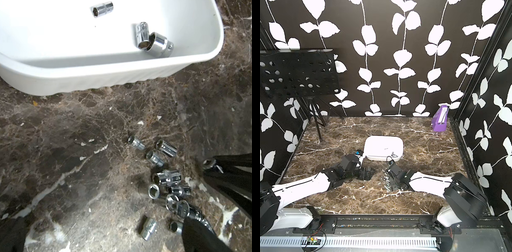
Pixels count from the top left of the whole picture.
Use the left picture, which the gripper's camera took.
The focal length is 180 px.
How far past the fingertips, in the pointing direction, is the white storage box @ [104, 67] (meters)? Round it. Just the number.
0.07

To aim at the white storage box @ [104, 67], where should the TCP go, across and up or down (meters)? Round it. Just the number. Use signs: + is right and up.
(0.00, 0.07)

